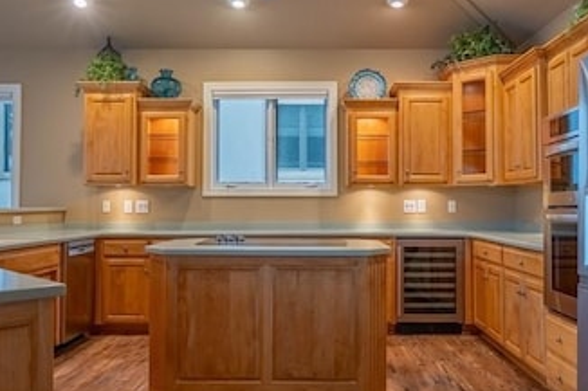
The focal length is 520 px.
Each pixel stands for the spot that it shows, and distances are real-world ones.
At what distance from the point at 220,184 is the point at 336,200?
1.21m

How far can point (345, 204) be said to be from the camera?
5.38m

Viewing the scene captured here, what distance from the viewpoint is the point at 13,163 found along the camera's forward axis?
5.52 metres

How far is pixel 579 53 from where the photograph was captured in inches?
128

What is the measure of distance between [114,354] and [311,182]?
95.6 inches

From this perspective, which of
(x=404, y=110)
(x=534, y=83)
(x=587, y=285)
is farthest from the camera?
(x=404, y=110)

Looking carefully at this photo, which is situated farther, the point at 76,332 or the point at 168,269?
the point at 76,332

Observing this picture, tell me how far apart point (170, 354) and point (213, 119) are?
3007mm

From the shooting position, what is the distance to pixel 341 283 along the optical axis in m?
2.88

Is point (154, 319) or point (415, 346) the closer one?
point (154, 319)

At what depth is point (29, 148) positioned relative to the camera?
18.1ft

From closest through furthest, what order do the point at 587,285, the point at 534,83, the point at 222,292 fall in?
the point at 587,285
the point at 222,292
the point at 534,83

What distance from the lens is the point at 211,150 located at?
214 inches

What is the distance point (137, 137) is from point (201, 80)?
909mm

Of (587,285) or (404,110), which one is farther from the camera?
(404,110)

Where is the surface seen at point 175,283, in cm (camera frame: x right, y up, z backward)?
(-64, -49, -291)

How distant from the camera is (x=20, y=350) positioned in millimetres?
1617

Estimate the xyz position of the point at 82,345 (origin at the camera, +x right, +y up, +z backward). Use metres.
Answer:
(-1.78, -1.26, -4.52)

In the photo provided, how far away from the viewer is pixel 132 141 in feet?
16.6

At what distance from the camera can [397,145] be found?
5.09 m

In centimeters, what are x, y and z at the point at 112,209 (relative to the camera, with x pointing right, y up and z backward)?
(-185, -15, -547)

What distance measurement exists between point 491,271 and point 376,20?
8.37 ft

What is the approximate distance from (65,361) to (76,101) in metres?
2.70
